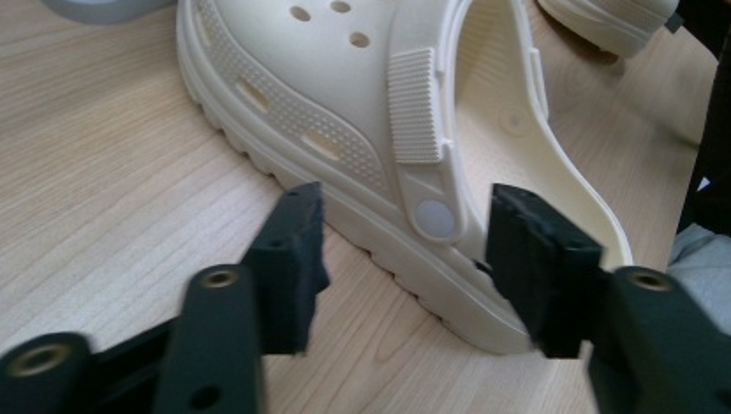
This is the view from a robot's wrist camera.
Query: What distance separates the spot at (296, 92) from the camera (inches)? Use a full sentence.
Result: The spot at (296, 92) has a depth from the camera of 5.8 inches.
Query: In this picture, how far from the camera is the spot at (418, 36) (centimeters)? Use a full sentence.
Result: Relative to the camera, the spot at (418, 36) sits at a depth of 12.4 centimeters.
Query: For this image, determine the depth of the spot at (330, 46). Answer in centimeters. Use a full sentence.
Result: The distance from the camera to the spot at (330, 46) is 14.3 centimeters.
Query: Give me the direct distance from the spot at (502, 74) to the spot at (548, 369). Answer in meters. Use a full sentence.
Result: Measured in 3D, the distance from the spot at (502, 74) to the spot at (548, 369) is 0.150 meters.
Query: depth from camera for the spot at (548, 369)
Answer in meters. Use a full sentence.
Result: From the viewpoint of this photo, the spot at (548, 369) is 0.196 meters away.
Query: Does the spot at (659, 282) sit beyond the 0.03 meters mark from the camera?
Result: Yes
